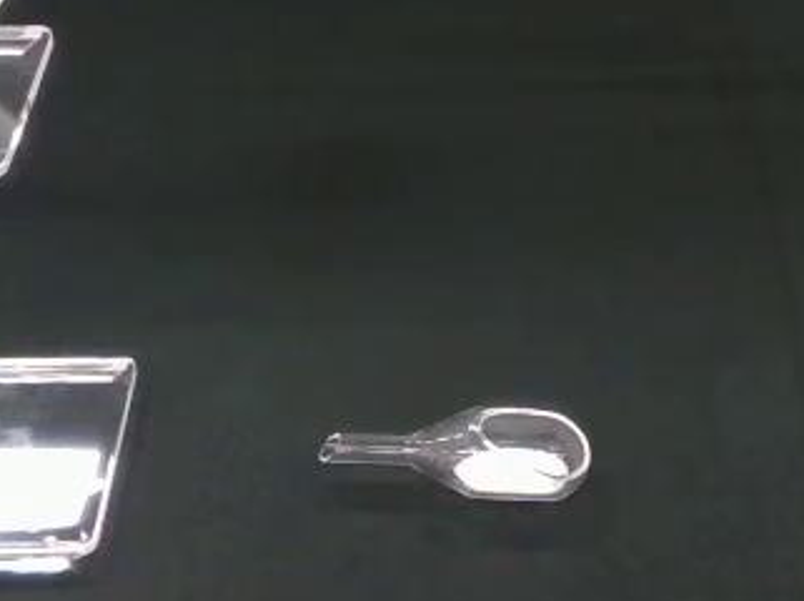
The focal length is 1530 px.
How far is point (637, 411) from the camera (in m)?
0.636
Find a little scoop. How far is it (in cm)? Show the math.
Position in the image: (509, 454)
Endpoints: (321, 453), (589, 453)
Apparent size = 589 − 321 = 268 px
Real size ≈ 10.7 cm
Depth = focal length × real size ÷ apparent size = 1530 × 10.7 ÷ 268 = 61.1 cm
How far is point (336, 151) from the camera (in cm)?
75.9
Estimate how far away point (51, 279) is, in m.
0.687
